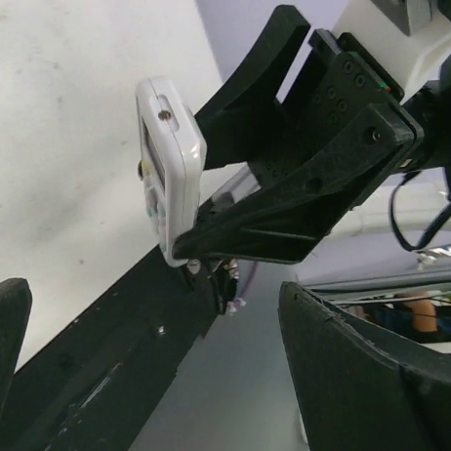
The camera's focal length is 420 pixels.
Relative to the gripper, how far over to the left or right is the white remote control at (174, 146)?
0.007 metres right

How far forward is the white remote control at (174, 146), measured from the fingertips along where the gripper points?
1) 0.026 metres 2) 0.048 metres 3) 0.007 metres 4) 0.014 metres
2

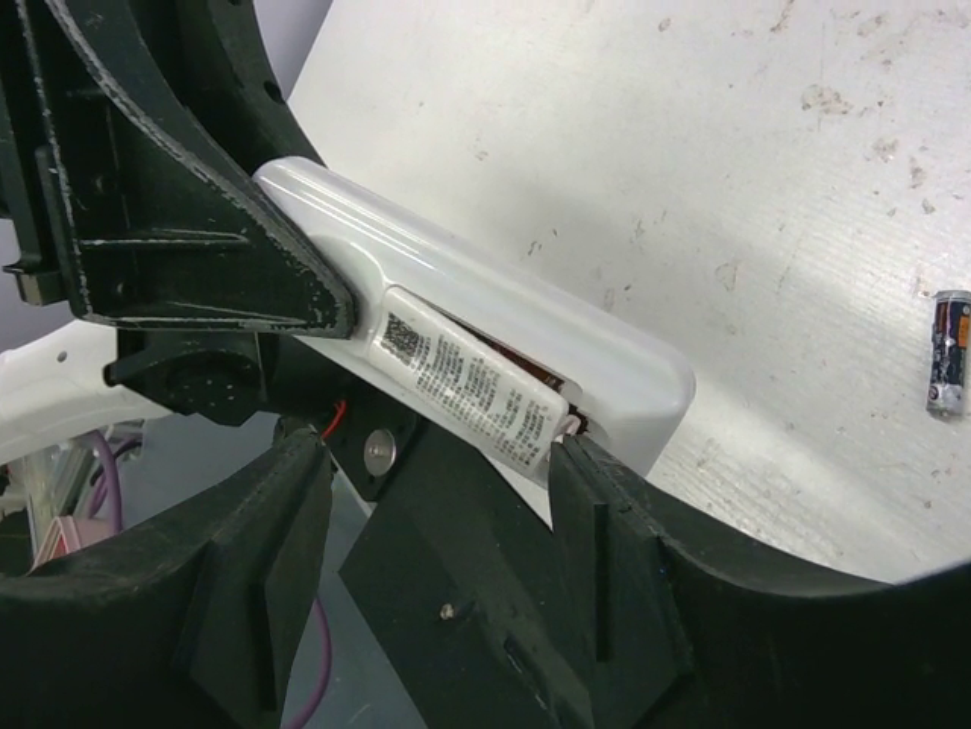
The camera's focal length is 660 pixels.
Relative to the gripper, how far over to the left or right is the battery at (953, 302)?
1) 0.173 metres left 2) 0.173 metres right
2

How far forward is the battery at (953, 302), measured from the fingertips along where the gripper points?
1) 0.075 metres 2) 0.043 metres
1

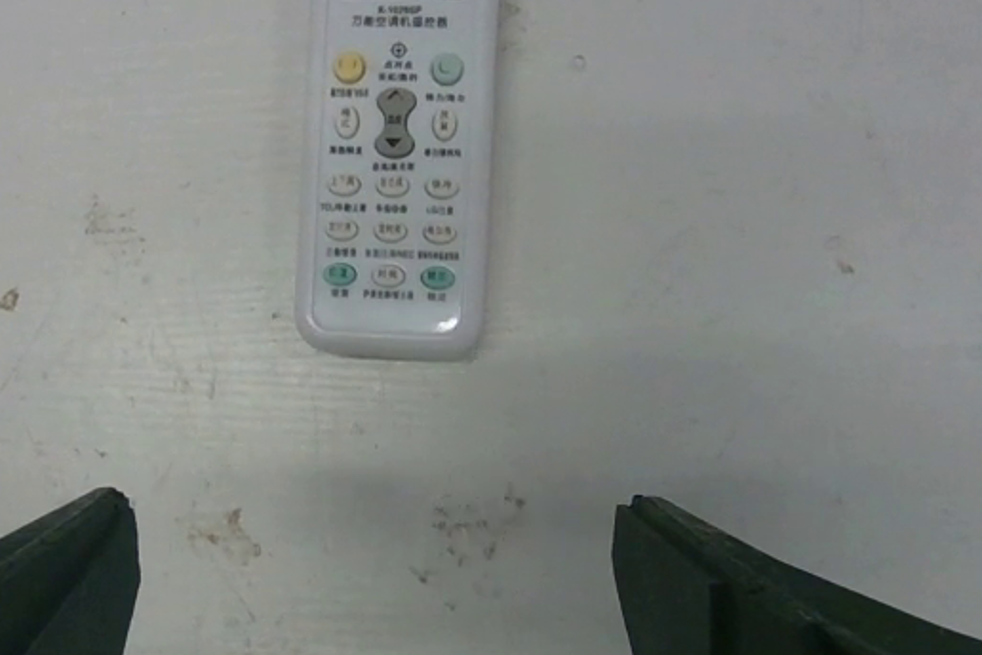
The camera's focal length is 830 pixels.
Relative to the gripper, how far over to the left or right is the remote control at (406, 0)?
0.007 metres right

How far forward is the remote control at (406, 0), measured from the fingertips along where the gripper points?
1) 0.133 metres 2) 0.202 metres
1

